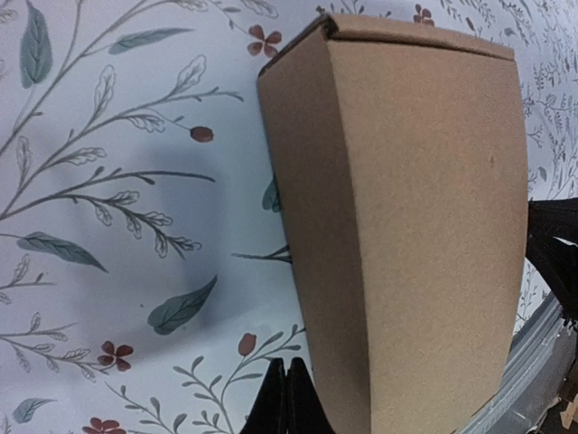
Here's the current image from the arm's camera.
<question>Depth to the spot at pixel (244, 361), please. Answer in cm.</question>
<answer>12.0 cm.</answer>
<question>Say the depth of the spot at pixel (70, 222). Answer in cm.</question>
<answer>8.7 cm.</answer>
<question>The spot at pixel (429, 247) or the spot at pixel (502, 289): which one is farther away from the camera?</question>
<answer>The spot at pixel (502, 289).</answer>
<question>Hey, which is nearer the camera, the spot at pixel (408, 90) or the spot at pixel (301, 263)?</question>
<answer>The spot at pixel (408, 90).</answer>
